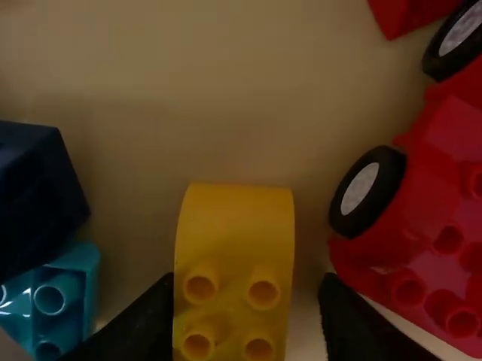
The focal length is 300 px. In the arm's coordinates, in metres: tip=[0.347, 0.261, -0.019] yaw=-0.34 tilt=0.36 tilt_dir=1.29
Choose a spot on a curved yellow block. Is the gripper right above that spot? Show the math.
Curved yellow block: at (235, 234)
Spot straight below the gripper: (248, 289)
Offset right in the picture ~ -0.003 m
Offset up in the picture ~ 0.023 m
Picture right, in the arm's axes = (cos(yaw), sin(yaw)) = (cos(-0.34), sin(-0.34)) = (0.943, -0.333)
Picture up, in the arm's axes = (-sin(yaw), cos(yaw)) = (0.333, 0.943)
Move = offset right * picture right + offset up * picture up = -0.003 * (0.943, -0.333) + 0.023 * (0.333, 0.943) = (0.005, 0.023) m
New position = tip + move = (0.347, 0.261) + (0.005, 0.023) = (0.352, 0.284) m
Length of the move = sqrt(0.005**2 + 0.023**2) = 0.024 m
Lined up (within 0.02 m)? 0.024 >= 0.02, so no
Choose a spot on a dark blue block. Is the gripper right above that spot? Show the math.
Dark blue block: at (34, 195)
Spot straight below the gripper: (248, 289)
Offset right in the picture ~ -0.054 m
Offset up in the picture ~ 0.034 m
Picture right, in the arm's axes = (cos(yaw), sin(yaw)) = (cos(-0.34), sin(-0.34)) = (0.943, -0.333)
Picture up, in the arm's axes = (-sin(yaw), cos(yaw)) = (0.333, 0.943)
Move = offset right * picture right + offset up * picture up = -0.054 * (0.943, -0.333) + 0.034 * (0.333, 0.943) = (-0.040, 0.050) m
New position = tip + move = (0.347, 0.261) + (-0.040, 0.050) = (0.307, 0.311) m
Length of the move = sqrt((-0.040)**2 + 0.050**2) = 0.064 m
Lined up (within 0.02 m)? 0.064 >= 0.02, so no
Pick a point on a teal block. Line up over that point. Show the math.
Teal block: at (64, 294)
Spot straight below the gripper: (248, 289)
Offset right in the picture ~ -0.051 m
Offset up in the picture ~ 0.005 m
Picture right, in the arm's axes = (cos(yaw), sin(yaw)) = (cos(-0.34), sin(-0.34)) = (0.943, -0.333)
Picture up, in the arm's axes = (-sin(yaw), cos(yaw)) = (0.333, 0.943)
Move = offset right * picture right + offset up * picture up = -0.051 * (0.943, -0.333) + 0.005 * (0.333, 0.943) = (-0.046, 0.022) m
New position = tip + move = (0.347, 0.261) + (-0.046, 0.022) = (0.301, 0.283) m
Length of the move = sqrt((-0.046)**2 + 0.022**2) = 0.051 m
Lined up before moving (within 0.02 m)? 0.051 >= 0.02, so no
